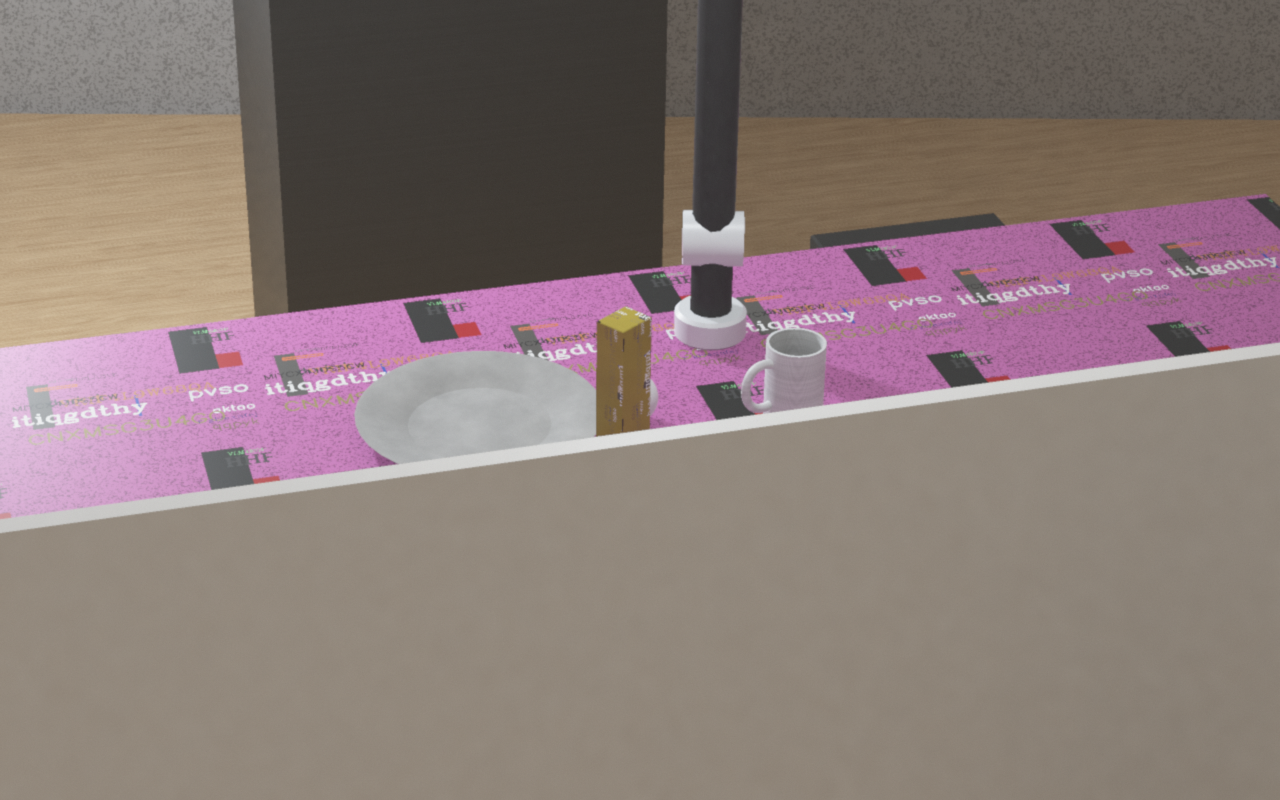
The straight-line distance between the mug near (789, 372) and the box near (623, 372) is 0.2 metres.
In this image, the depth of the plate near (474, 406) is roughly 2.8 metres.
The segment joining the plate near (474, 406) and the surface at (339, 723) has a length of 0.7 metres.
The distance between the lens and the surface at (604, 278) is 3.1 metres.
